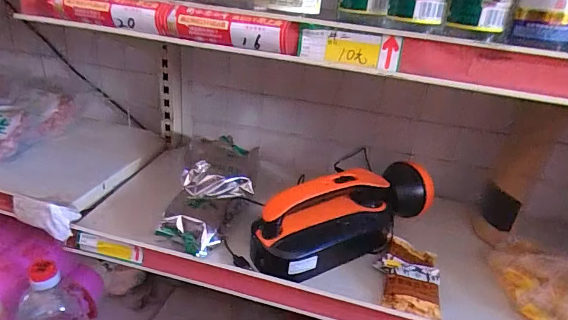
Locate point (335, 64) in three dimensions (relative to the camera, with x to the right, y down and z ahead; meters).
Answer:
(0.045, -0.083, 0.356)

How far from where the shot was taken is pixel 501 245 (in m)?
0.566

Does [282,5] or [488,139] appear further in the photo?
[488,139]

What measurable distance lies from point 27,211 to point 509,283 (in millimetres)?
626

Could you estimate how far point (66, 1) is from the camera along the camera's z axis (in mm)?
385

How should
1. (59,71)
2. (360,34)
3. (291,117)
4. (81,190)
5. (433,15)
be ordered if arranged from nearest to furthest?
(360,34) → (433,15) → (81,190) → (291,117) → (59,71)

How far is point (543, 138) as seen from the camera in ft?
1.908

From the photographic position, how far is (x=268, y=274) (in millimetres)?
498

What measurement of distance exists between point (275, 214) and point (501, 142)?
388 millimetres

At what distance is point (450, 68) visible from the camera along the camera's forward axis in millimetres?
336

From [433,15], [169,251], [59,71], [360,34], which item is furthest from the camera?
[59,71]

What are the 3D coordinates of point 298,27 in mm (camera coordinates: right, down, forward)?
(12, -116, 360)

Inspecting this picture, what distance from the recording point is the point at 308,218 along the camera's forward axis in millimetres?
524

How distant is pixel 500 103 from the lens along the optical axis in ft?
1.986

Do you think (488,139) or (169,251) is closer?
(169,251)

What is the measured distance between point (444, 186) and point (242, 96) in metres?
0.389

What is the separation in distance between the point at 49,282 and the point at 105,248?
11.1 centimetres

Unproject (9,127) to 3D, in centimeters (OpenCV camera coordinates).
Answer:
(-43.1, -5.2, 64.6)

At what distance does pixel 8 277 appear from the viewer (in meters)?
0.641

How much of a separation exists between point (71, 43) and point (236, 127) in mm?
357

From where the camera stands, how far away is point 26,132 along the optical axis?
68.0 cm

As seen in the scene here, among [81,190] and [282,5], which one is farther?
[81,190]

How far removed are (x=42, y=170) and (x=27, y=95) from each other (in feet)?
0.458
